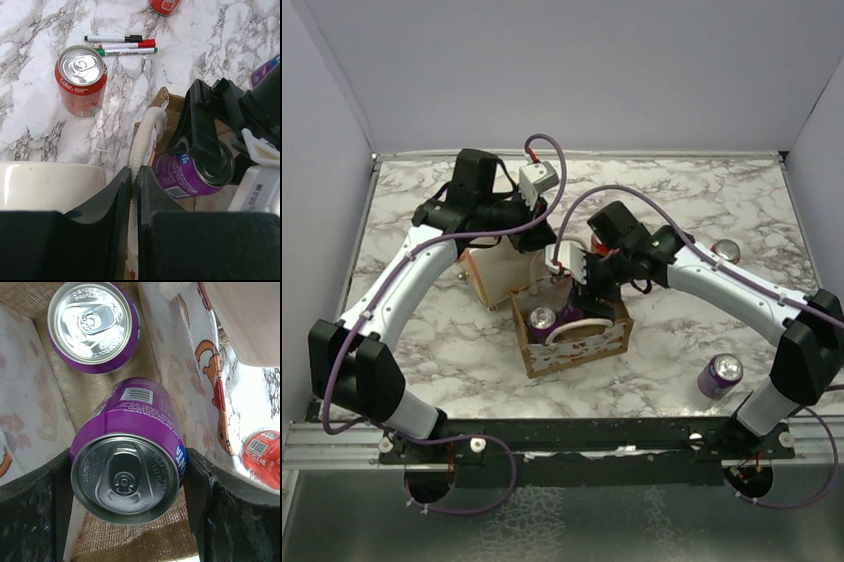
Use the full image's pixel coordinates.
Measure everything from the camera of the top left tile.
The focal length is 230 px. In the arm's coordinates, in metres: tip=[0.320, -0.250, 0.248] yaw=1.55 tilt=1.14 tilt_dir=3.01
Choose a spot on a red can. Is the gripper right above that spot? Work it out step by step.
Red can: at (80, 78)
Going straight down, the gripper lands at: (107, 189)
Gap right in the picture: about -0.047 m
Gap up in the picture: about 0.123 m
Picture right, in the arm's axes = (cos(yaw), sin(yaw)) = (cos(1.55), sin(1.55)) = (0.021, 1.000)
Picture up, in the arm's axes = (-sin(yaw), cos(yaw)) = (-1.000, 0.021)
Move = gap right * picture right + gap up * picture up = -0.047 * (0.021, 1.000) + 0.123 * (-1.000, 0.021) = (-0.124, -0.044) m
Target = tip + move = (0.320, -0.250) + (-0.124, -0.044) = (0.196, -0.294) m
Length of the move = sqrt((-0.124)^2 + (-0.044)^2) = 0.132 m
Lined up (within 0.02 m)? 0.132 >= 0.02, so no
